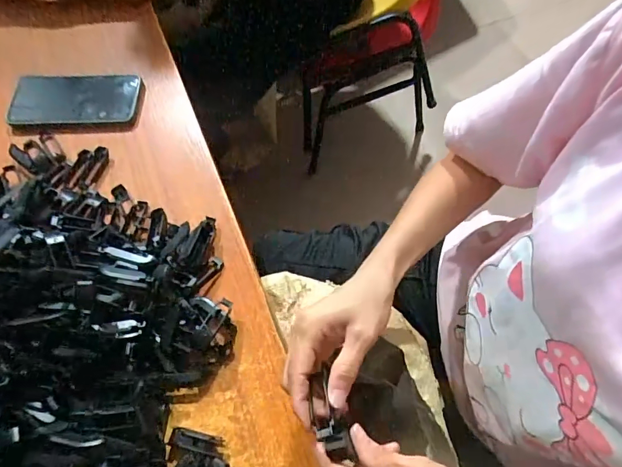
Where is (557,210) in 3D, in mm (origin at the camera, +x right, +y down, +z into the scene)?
(152, -14, 250)

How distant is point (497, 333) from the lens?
1.107 feet

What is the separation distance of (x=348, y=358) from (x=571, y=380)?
0.14 m

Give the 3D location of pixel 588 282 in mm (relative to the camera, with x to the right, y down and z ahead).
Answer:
(152, 27, 223)

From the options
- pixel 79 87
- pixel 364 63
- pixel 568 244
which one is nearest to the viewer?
pixel 568 244

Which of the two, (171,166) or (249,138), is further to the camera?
(249,138)

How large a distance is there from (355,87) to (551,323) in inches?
32.12

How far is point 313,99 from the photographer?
0.98 meters

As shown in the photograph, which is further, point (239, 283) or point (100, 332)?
point (239, 283)

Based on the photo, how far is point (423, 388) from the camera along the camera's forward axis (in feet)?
1.29

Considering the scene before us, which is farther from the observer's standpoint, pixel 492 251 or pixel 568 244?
pixel 492 251

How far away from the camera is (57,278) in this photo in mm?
390

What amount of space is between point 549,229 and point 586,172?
41mm

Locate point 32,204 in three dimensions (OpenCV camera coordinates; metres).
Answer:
(-0.312, -0.032, 0.479)

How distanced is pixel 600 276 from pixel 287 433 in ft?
0.96

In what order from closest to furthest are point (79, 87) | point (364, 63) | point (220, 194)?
point (220, 194), point (79, 87), point (364, 63)

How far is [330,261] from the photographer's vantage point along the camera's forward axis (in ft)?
1.88

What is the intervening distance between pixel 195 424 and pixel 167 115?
36.9cm

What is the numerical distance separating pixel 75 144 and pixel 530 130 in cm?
51.0

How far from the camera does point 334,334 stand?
1.026 ft

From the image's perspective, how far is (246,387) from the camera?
41.1 cm

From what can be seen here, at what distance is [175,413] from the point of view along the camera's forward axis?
0.40m

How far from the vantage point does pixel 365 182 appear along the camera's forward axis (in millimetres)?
1237
